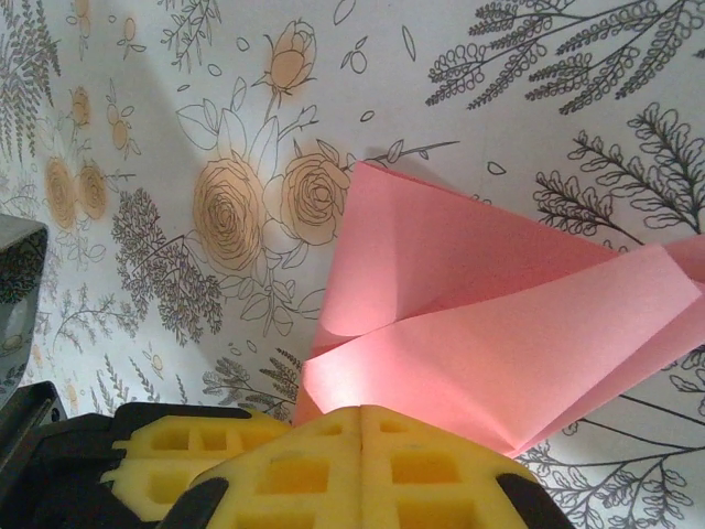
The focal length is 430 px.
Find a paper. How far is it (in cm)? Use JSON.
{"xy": [476, 320], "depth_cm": 9.6}
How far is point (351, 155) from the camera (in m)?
0.11
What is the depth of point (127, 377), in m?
0.22
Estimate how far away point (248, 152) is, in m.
0.14
